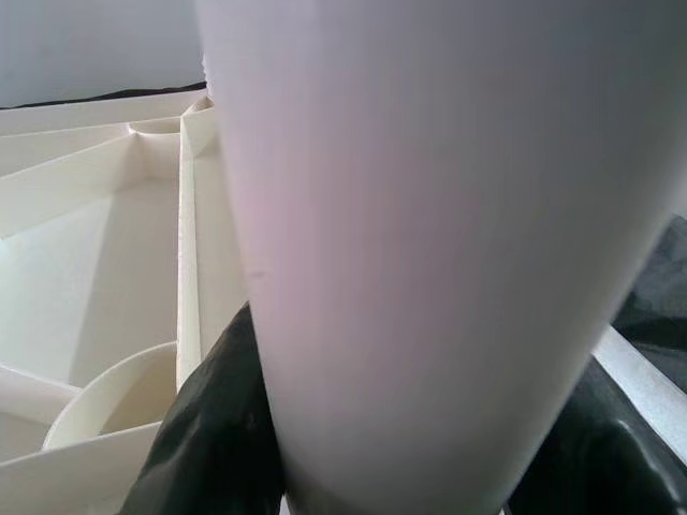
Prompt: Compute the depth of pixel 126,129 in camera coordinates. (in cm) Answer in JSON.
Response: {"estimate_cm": 29.9}

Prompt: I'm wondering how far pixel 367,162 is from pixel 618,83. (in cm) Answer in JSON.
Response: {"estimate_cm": 2.4}

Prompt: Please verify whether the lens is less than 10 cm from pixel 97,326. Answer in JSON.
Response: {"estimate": false}

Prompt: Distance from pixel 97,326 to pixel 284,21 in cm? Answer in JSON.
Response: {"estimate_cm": 19.0}

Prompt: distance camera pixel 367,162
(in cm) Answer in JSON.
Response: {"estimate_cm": 4.4}

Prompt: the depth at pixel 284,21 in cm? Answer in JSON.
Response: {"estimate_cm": 4.1}

